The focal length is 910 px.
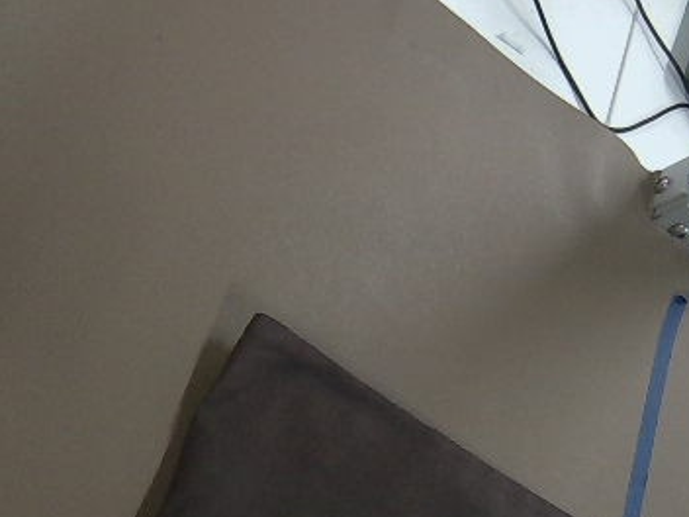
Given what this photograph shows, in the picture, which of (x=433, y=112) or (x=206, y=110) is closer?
(x=206, y=110)

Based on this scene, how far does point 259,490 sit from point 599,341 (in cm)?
19.3

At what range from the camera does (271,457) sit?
318 mm

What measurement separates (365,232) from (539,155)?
0.118m

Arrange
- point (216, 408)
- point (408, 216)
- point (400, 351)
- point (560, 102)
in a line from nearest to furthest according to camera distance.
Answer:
point (216, 408) < point (400, 351) < point (408, 216) < point (560, 102)

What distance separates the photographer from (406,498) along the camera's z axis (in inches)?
13.46

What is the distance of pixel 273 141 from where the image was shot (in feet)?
1.194

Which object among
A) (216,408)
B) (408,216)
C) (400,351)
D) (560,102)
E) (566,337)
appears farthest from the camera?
(560,102)

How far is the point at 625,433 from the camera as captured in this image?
415 millimetres

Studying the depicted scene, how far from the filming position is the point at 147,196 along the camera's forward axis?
1.075 ft

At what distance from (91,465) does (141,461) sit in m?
0.017

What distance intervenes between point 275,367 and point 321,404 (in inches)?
0.90

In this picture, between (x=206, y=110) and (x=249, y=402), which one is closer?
(x=249, y=402)

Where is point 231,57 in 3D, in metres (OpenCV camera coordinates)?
(-0.044, -0.079, 0.367)

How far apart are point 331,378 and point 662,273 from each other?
0.210 metres

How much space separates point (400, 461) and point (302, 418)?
4.5cm

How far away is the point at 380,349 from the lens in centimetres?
35.9

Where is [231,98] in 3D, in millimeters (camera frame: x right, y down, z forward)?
(-44, -62, 360)

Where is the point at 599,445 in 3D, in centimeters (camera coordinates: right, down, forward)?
(11.6, 8.4, 40.4)

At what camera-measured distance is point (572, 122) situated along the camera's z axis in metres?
0.463

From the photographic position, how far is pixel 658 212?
18.32 inches

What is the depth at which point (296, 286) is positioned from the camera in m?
0.347

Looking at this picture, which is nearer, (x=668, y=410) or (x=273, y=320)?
(x=273, y=320)
